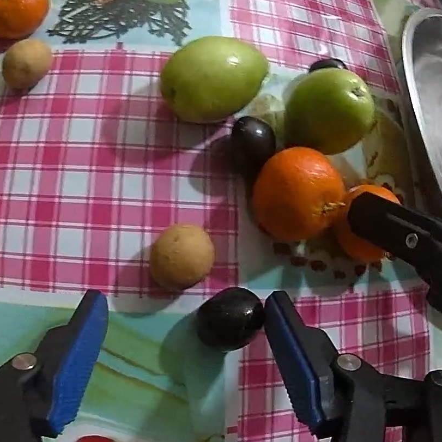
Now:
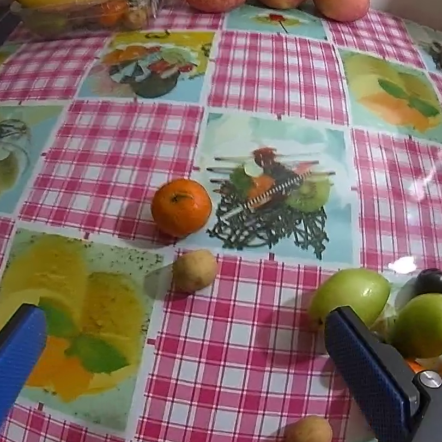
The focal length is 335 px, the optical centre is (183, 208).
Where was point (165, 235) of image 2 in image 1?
[1, 41]
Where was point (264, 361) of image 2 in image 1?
[113, 159]
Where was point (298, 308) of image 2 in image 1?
[153, 96]
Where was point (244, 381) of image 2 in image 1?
[90, 186]
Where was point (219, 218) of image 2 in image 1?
[62, 18]
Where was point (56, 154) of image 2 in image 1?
out of view
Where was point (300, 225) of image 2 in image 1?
[156, 16]
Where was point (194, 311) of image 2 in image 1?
[28, 112]
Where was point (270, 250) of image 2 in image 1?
[118, 40]
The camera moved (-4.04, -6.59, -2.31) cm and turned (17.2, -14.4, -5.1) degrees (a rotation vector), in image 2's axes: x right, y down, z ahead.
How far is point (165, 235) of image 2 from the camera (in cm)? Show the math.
Same point in image 1: (1, 41)
Lens distortion: too large to triangulate
Depth ≈ 22.0 cm
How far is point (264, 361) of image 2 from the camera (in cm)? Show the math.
Same point in image 1: (113, 159)
Lens distortion: too large to triangulate
Depth ≈ 17.6 cm
